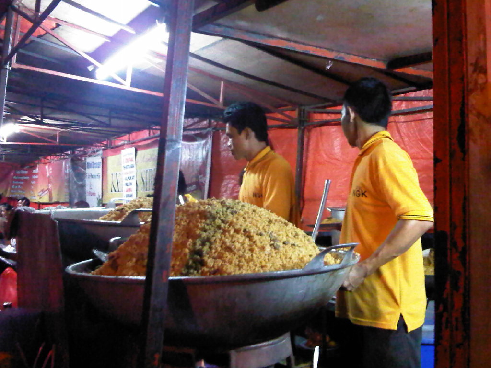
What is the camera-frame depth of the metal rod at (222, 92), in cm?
501.2
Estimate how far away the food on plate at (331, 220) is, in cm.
379.9
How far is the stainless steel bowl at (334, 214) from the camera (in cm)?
383.6
